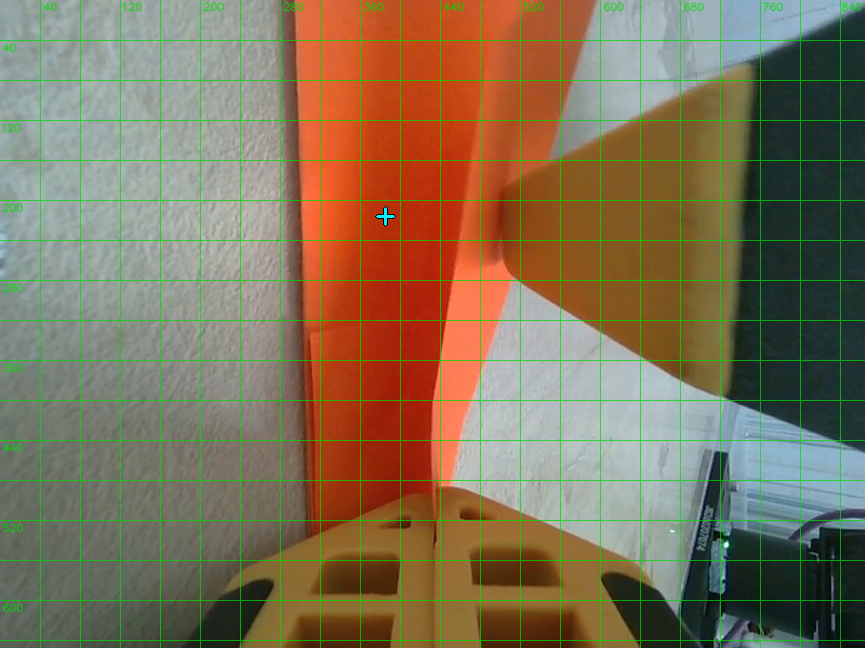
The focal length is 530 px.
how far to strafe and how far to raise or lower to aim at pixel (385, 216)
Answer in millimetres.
8 millimetres to the left / 48 millimetres up
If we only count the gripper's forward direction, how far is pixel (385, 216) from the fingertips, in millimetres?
19 millimetres
